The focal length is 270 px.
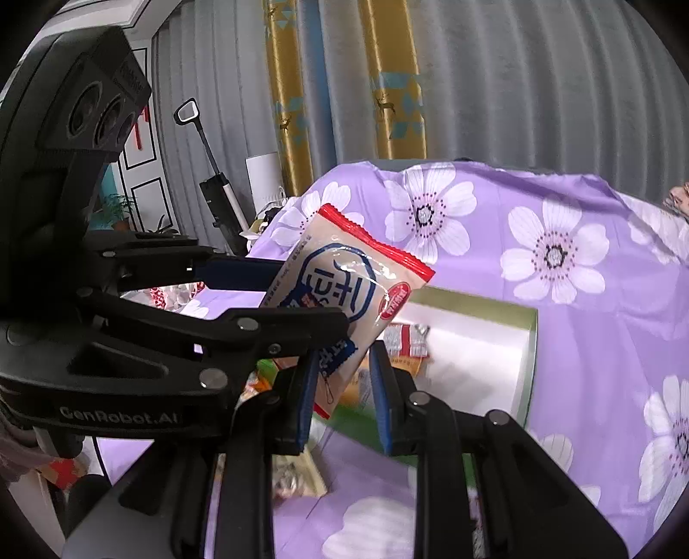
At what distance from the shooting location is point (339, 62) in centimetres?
81.0

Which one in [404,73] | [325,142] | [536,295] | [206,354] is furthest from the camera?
[325,142]

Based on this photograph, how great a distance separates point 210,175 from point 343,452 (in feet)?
6.141

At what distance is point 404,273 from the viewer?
0.115 m

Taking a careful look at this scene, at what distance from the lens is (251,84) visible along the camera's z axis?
3.551 ft

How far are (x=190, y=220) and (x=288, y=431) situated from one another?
2.363 metres

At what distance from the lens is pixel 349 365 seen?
0.119 m

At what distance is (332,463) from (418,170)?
0.565 metres

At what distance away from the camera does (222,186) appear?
1.243 metres

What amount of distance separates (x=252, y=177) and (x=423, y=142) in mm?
784

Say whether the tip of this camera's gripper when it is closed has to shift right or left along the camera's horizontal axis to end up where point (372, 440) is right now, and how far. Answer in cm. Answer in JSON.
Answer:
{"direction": "right", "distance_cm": 2.3}

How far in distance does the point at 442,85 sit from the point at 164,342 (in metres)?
1.064

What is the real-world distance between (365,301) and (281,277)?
1.91 inches

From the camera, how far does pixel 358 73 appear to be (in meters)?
0.850

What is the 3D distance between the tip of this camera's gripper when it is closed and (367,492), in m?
0.159

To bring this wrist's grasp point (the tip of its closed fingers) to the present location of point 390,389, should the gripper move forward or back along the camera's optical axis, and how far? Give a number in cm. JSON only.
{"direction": "back", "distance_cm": 4.6}

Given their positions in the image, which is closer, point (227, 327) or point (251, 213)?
point (227, 327)

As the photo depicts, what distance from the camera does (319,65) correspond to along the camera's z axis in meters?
0.850

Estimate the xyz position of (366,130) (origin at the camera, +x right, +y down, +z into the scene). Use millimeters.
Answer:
(86, -641, 992)

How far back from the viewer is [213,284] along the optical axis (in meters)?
0.126

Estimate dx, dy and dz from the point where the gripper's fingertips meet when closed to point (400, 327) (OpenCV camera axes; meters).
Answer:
(0.071, 0.025, 0.214)

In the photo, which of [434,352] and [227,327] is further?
[434,352]

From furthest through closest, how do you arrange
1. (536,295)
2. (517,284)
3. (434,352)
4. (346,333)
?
(517,284) → (536,295) → (434,352) → (346,333)

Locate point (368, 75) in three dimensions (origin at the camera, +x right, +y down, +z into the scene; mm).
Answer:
(94, -865, 857)

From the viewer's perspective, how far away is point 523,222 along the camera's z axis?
16.93 inches

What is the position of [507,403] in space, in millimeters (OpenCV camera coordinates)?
(177, 134, 228)

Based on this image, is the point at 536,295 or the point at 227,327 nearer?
the point at 227,327
